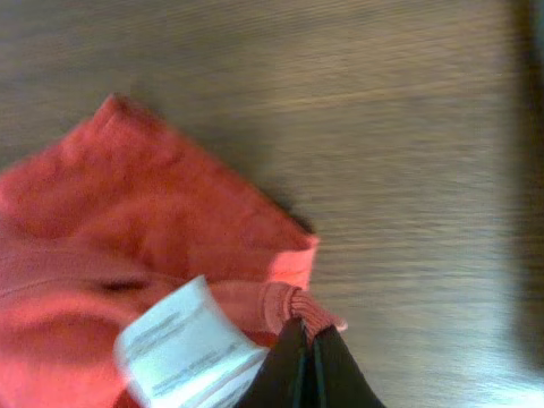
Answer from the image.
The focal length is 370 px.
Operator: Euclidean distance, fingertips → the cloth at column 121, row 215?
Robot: About 15 centimeters
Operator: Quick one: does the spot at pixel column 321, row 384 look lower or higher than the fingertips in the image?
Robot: Lower
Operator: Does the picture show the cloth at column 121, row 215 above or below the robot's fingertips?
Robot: Above
